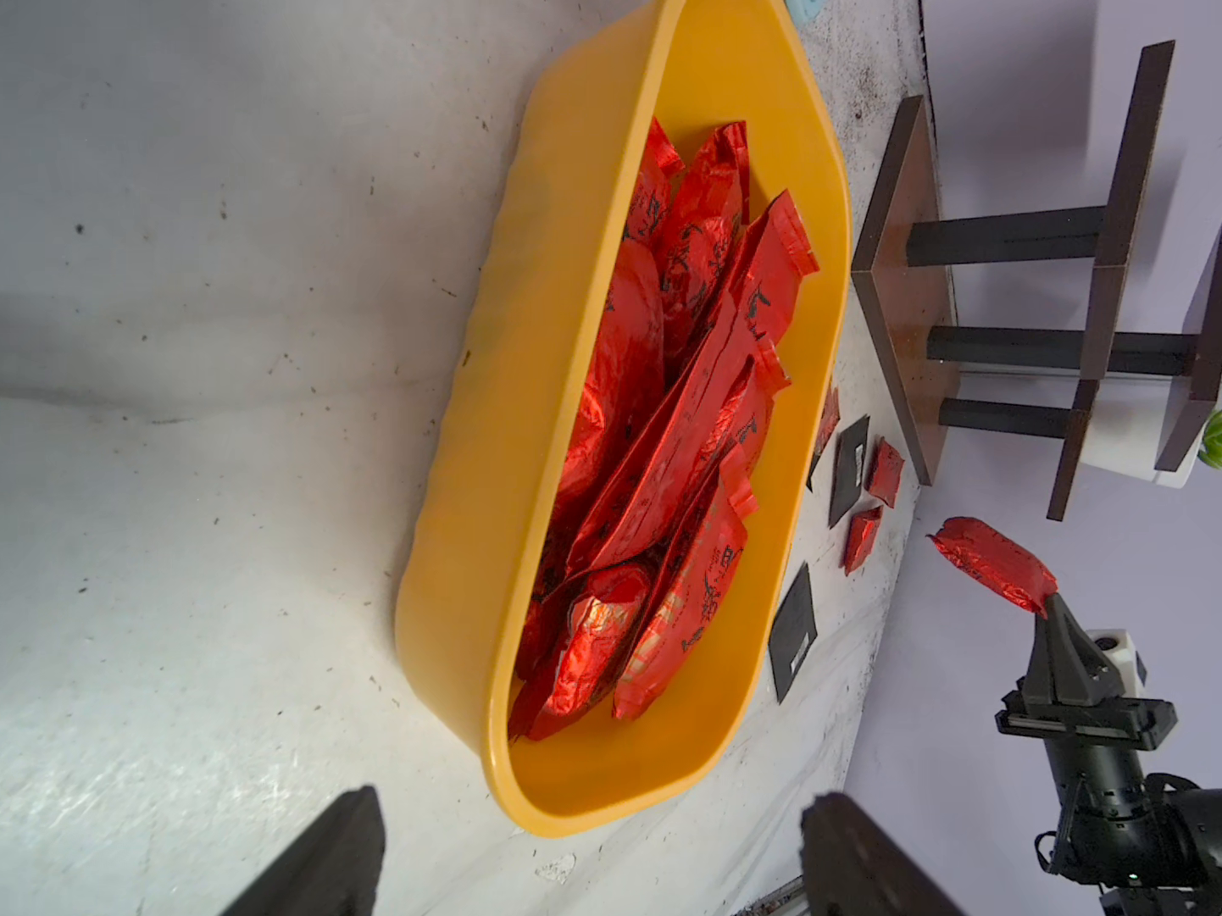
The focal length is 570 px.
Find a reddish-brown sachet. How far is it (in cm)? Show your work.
Pixel: (973, 545)
Endpoints: (942, 527), (1050, 596)
Size in the image = √((1050 − 942)² + (596 − 527)²) = 128 px
Real size ≈ 9.8 cm
Depth = focal length × real size ÷ size in the image = 570 × 9.8 ÷ 128 = 43.6 cm
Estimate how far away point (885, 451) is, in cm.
59.3
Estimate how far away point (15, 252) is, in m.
0.107
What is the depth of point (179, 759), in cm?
14.3
